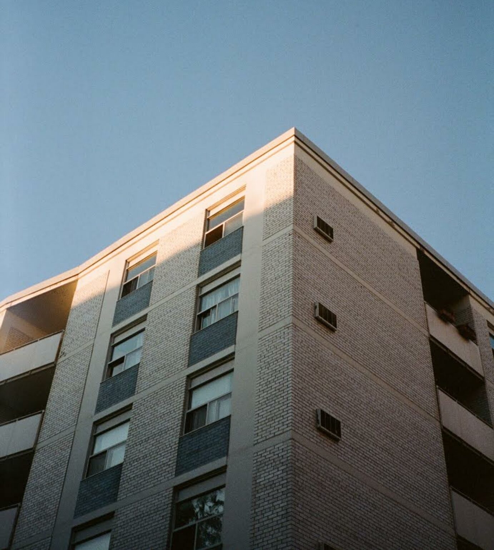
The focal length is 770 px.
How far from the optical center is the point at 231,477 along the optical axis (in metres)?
17.2

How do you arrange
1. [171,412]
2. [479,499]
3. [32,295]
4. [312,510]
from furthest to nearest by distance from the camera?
[32,295] → [479,499] → [171,412] → [312,510]

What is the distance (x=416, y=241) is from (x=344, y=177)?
3.84 meters

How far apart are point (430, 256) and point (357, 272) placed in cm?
535

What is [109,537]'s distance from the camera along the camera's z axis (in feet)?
63.7

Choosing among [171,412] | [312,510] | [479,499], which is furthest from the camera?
[479,499]

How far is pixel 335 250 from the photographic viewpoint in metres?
22.3

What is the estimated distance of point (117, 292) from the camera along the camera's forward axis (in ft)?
85.7

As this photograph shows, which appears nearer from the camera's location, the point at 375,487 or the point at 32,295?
the point at 375,487

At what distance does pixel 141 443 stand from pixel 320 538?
6297 mm

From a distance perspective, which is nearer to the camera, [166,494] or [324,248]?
[166,494]

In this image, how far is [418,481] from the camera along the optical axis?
19578 millimetres

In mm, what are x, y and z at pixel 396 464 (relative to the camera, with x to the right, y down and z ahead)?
(3731, 4720, 19188)

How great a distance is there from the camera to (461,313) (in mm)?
27719

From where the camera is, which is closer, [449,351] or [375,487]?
[375,487]

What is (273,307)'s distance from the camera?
19.6 m

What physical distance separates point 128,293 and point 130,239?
2.42 m

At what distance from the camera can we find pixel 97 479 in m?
20.8

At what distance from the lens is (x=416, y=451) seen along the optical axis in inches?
797

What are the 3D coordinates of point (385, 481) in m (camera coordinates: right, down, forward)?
(3.33, 4.96, 18.52)

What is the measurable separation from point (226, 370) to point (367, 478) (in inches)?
175

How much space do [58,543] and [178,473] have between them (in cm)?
457

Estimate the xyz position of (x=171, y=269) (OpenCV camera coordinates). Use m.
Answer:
(-2.42, -0.18, 24.48)
